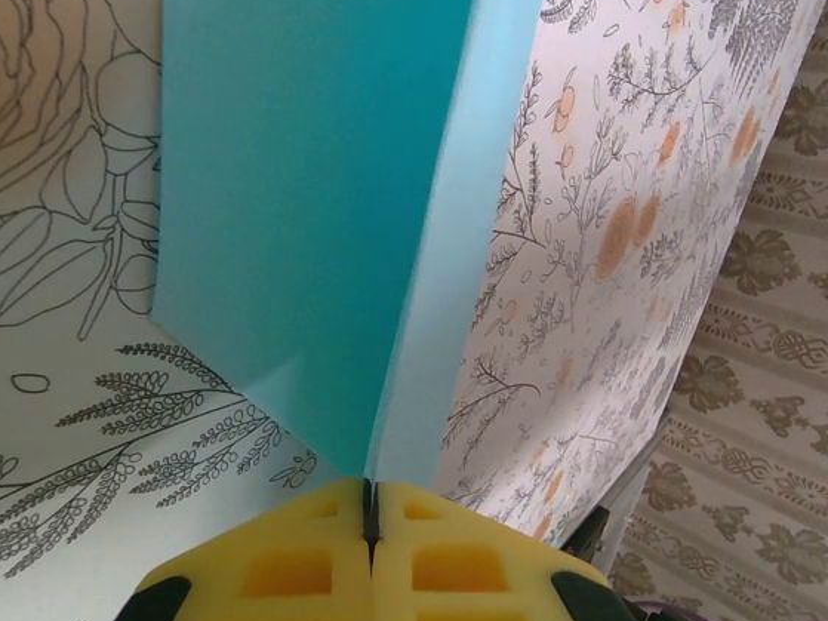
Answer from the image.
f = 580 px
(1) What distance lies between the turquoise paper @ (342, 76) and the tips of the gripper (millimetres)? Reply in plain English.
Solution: The gap from the gripper tips to the turquoise paper @ (342, 76) is around 66 millimetres.
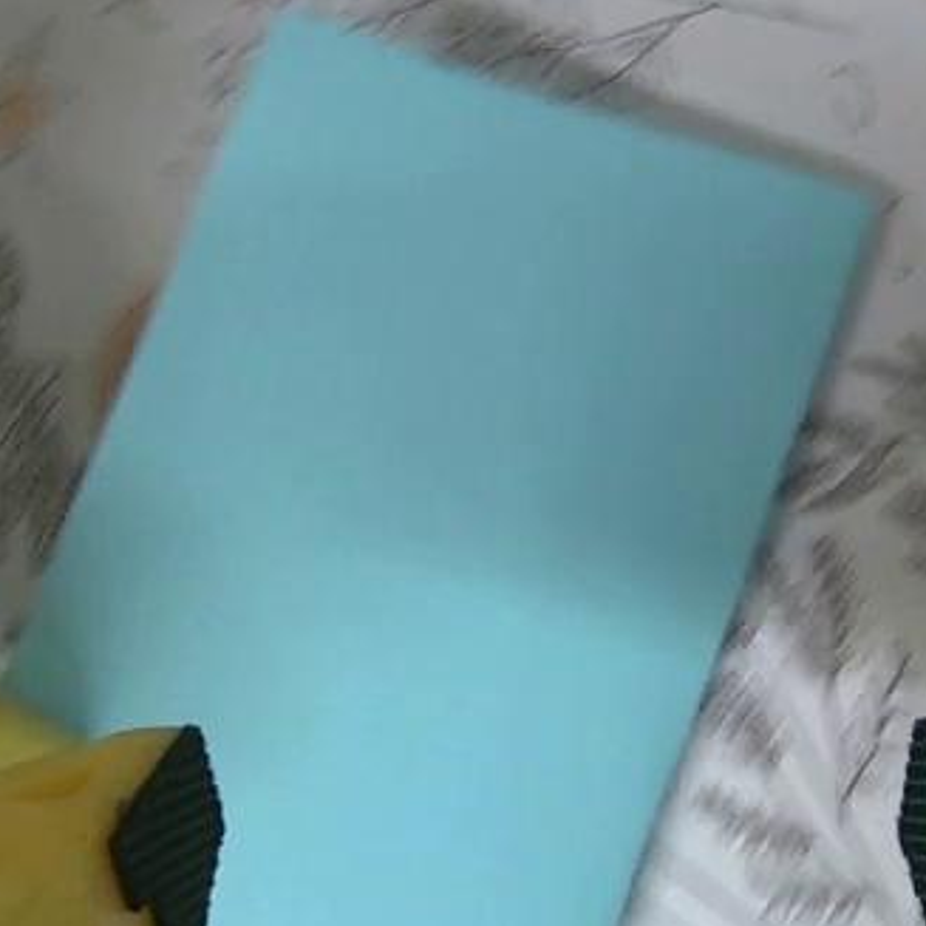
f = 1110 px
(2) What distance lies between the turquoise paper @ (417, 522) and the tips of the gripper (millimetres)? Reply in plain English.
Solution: The gap from the gripper tips to the turquoise paper @ (417, 522) is around 84 millimetres.
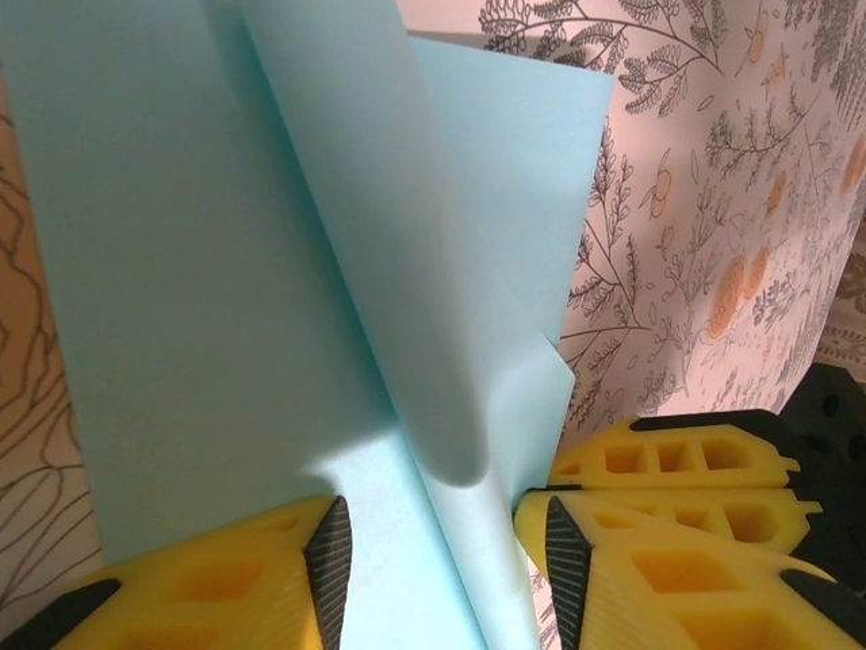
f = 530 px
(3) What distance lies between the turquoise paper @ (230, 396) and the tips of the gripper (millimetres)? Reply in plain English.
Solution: The gap from the gripper tips to the turquoise paper @ (230, 396) is around 45 millimetres.
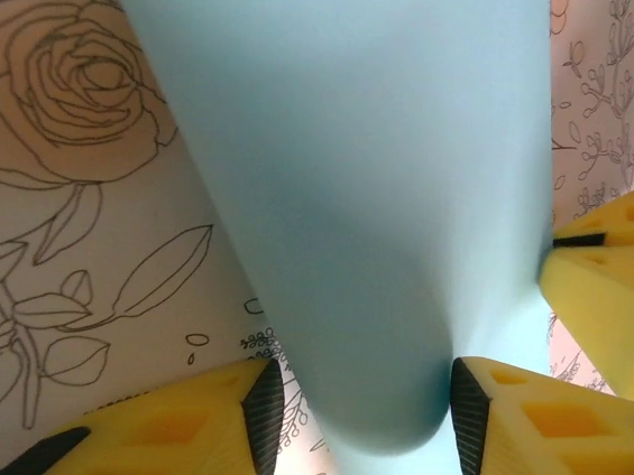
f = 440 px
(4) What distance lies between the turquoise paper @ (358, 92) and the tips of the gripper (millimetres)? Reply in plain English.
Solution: The gap from the gripper tips to the turquoise paper @ (358, 92) is around 59 millimetres.
